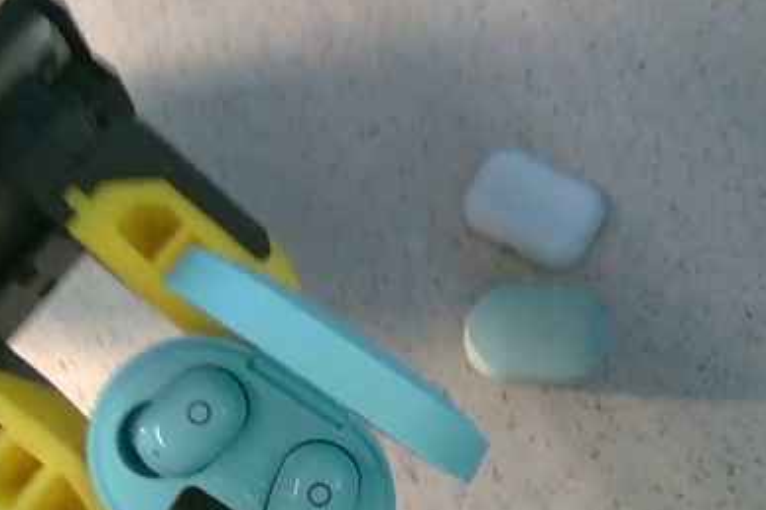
What gripper opening do I need for the closed white case at column 534, row 207? Reply in plain English.
=> The real-world width of the closed white case at column 534, row 207 is close to 5.9 centimetres.
Is the closed teal case at column 538, row 333's width under 8.2 centimetres? Return a boolean.
=> true
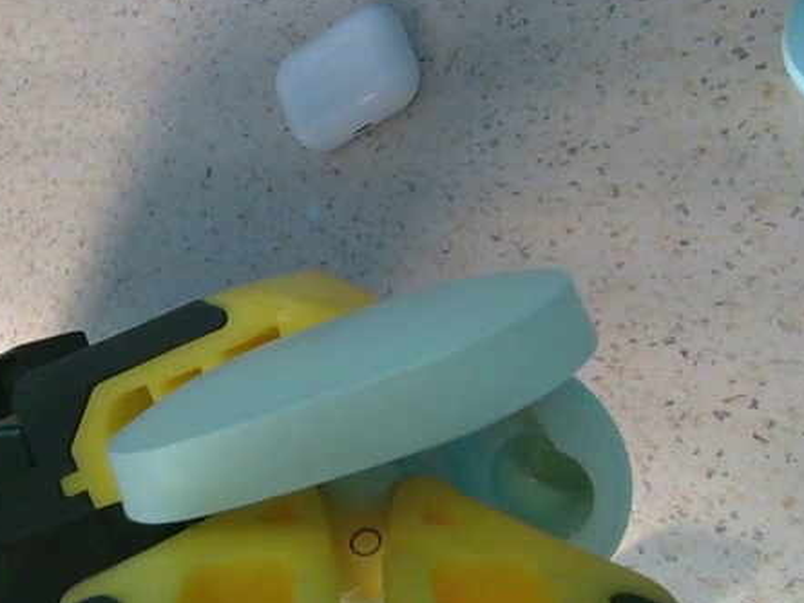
What gripper opening do I need for the small white case at column 348, row 78? Reply in plain English.
=> The real-world width of the small white case at column 348, row 78 is close to 5.8 centimetres.
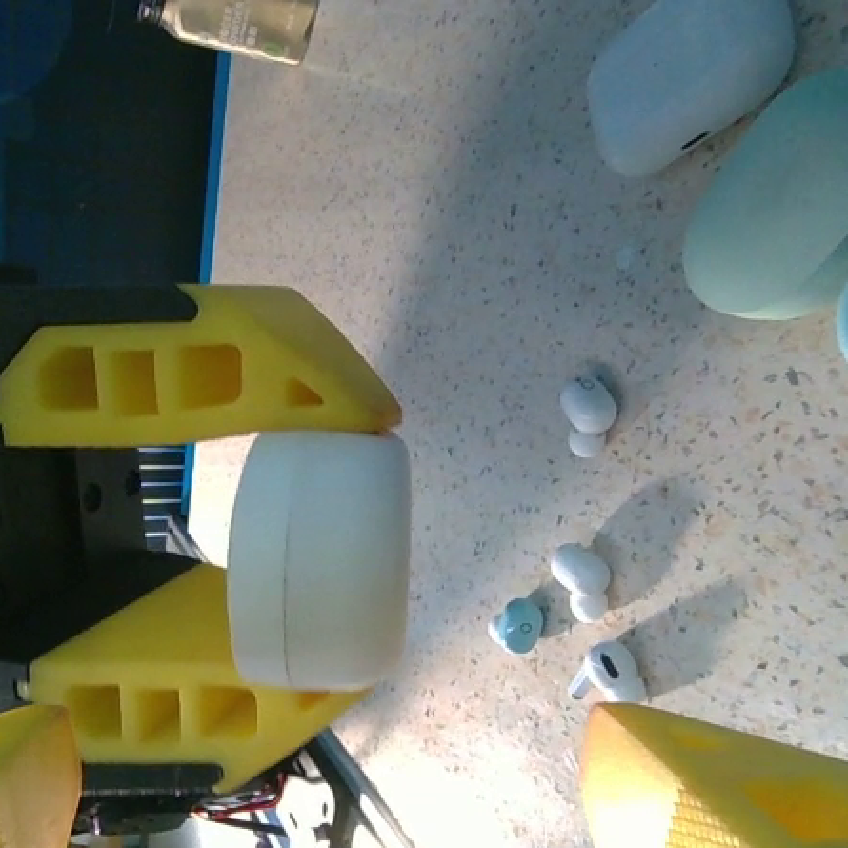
What gripper opening do I need for the white case at column 315, row 553? Reply in plain English.
=> The real-world width of the white case at column 315, row 553 is close to 2.6 centimetres.
